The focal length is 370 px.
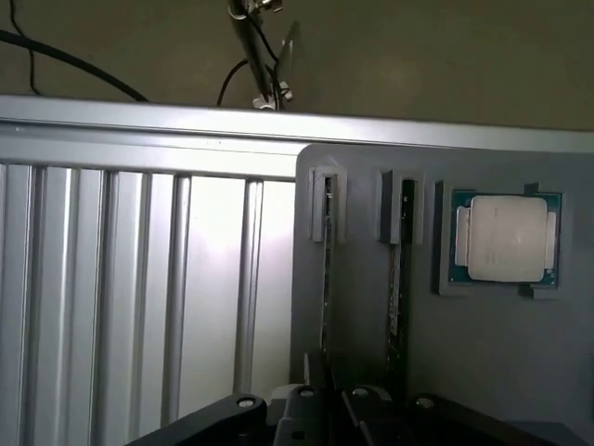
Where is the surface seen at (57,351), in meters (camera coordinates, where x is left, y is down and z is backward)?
(0.134, 0.070, -0.203)

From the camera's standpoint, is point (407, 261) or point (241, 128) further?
point (241, 128)

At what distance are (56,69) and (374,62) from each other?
93.4 centimetres

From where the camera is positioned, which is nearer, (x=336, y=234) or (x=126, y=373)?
(x=336, y=234)

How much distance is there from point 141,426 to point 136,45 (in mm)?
1129

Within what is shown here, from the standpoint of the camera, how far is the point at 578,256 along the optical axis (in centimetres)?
19.1

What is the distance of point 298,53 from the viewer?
3.399 ft

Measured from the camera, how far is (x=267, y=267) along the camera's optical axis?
0.20 metres

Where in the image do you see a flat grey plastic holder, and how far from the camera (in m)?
[501,353], 0.192 m

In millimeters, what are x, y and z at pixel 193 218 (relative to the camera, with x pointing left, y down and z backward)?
(57, -5, -202)

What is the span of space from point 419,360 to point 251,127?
15.4cm

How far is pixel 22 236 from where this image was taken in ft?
0.66

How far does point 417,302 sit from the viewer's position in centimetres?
19.2

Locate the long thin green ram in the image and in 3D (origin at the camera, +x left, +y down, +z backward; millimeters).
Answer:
(327, 278), at (-16, 26, -186)

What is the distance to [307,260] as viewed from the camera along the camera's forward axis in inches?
7.59

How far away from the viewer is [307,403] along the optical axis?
104 millimetres

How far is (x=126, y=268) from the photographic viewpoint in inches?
7.96

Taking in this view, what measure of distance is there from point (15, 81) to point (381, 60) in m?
1.08

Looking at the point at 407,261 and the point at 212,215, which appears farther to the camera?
the point at 212,215
